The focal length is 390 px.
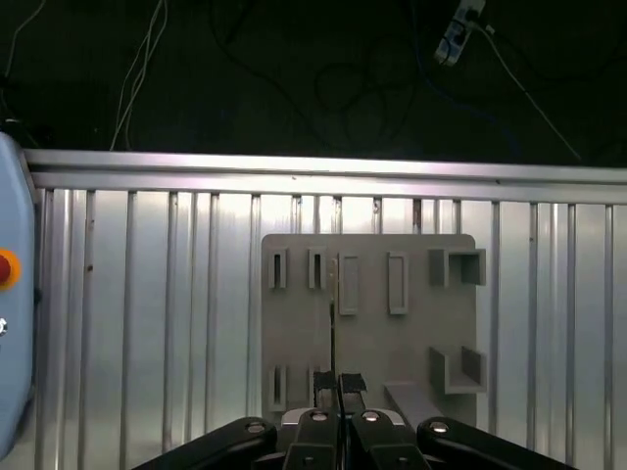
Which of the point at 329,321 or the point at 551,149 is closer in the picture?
the point at 329,321

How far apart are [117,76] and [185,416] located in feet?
3.884

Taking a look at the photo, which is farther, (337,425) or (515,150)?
(515,150)

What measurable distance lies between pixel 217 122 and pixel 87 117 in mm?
402

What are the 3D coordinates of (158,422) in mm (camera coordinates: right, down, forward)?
(-148, 175, 370)

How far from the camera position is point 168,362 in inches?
14.67

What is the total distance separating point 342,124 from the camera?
1.218m

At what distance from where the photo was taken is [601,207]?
39.2 cm

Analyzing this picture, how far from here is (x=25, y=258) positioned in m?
0.339

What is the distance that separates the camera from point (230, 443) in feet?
0.317

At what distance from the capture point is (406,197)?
386 mm

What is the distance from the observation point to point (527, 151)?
1.244 m

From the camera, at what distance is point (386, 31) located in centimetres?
123.1

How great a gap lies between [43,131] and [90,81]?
0.212m

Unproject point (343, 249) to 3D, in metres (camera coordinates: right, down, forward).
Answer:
(0.030, 0.008, 0.372)

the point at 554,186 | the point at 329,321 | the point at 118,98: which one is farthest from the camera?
the point at 118,98

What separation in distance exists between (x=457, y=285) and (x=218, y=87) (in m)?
1.073
